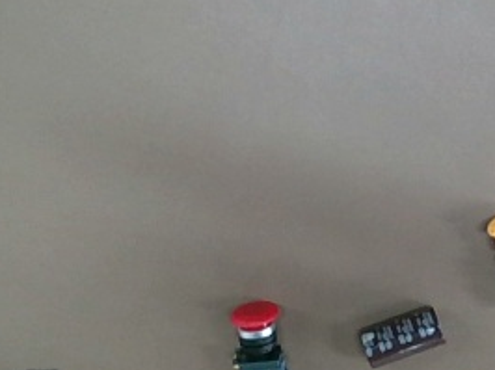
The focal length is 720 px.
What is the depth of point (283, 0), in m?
0.549
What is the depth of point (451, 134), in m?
0.558
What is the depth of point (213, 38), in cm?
55.2
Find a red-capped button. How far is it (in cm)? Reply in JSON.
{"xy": [257, 315], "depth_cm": 54.8}
